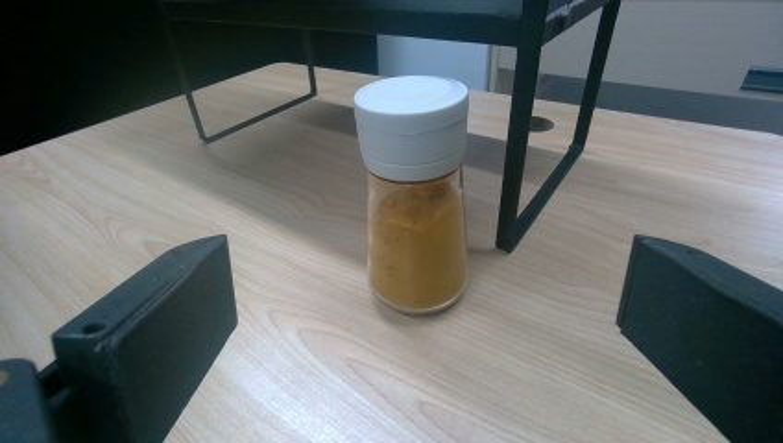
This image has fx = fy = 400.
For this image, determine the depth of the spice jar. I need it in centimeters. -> 23.2
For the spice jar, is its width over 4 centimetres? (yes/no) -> Yes
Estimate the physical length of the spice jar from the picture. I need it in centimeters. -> 15.3
